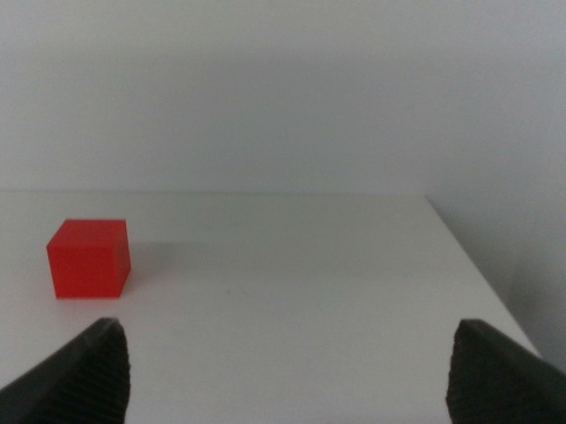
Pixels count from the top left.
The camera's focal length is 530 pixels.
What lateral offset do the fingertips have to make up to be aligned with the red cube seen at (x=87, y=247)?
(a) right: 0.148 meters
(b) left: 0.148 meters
b
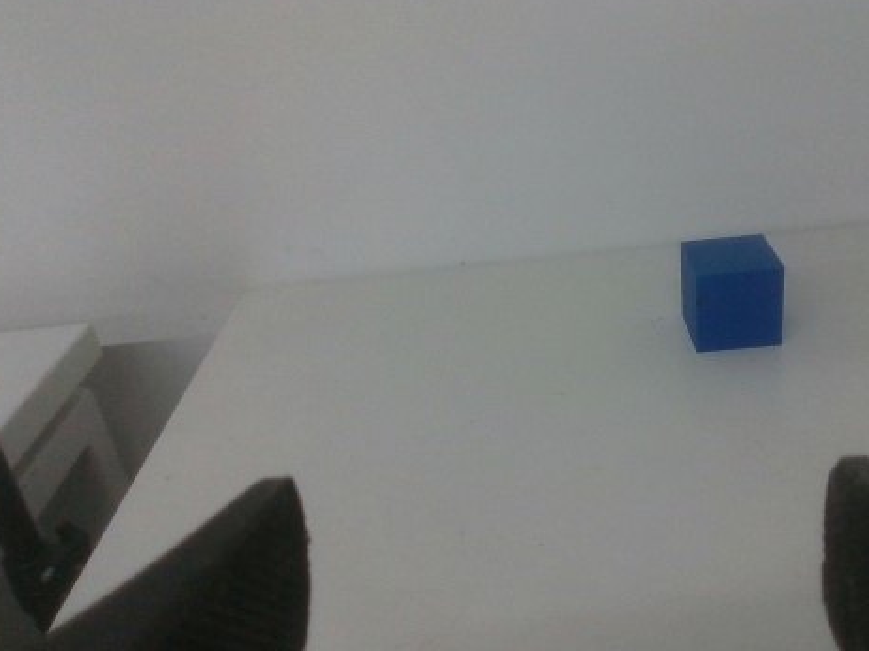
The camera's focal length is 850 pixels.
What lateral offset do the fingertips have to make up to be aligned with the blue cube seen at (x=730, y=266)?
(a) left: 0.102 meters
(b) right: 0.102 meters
b
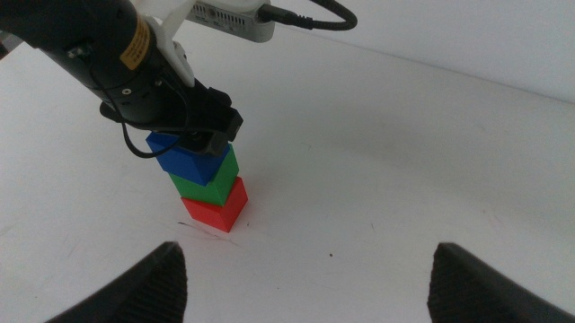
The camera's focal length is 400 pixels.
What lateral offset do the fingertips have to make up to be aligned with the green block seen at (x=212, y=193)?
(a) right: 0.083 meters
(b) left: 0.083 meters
b
